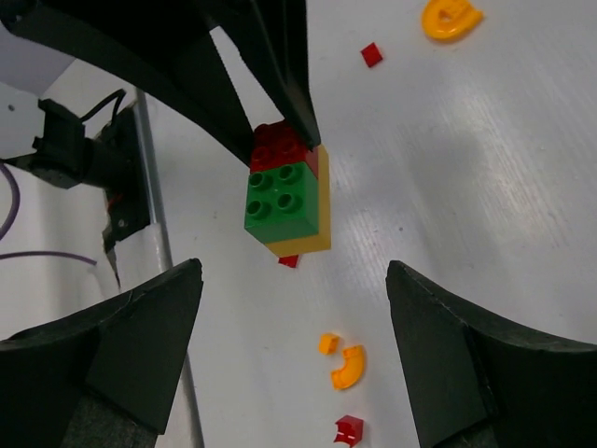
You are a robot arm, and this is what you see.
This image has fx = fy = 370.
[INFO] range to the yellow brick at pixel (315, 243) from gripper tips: 0.037 metres.
